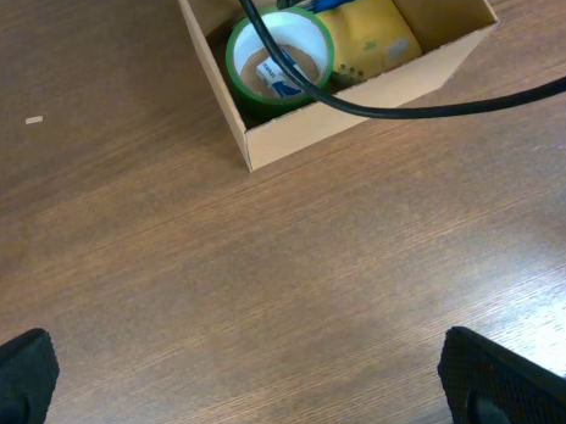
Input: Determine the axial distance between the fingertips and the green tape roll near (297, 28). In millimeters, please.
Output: 306 mm ahead.
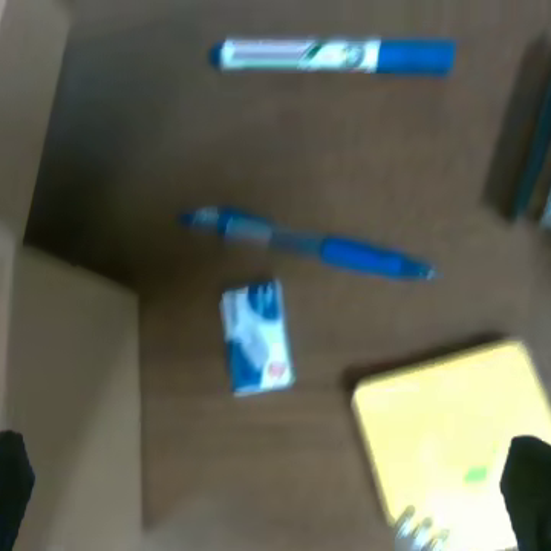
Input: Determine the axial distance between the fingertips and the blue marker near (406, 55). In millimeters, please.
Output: 222 mm ahead.
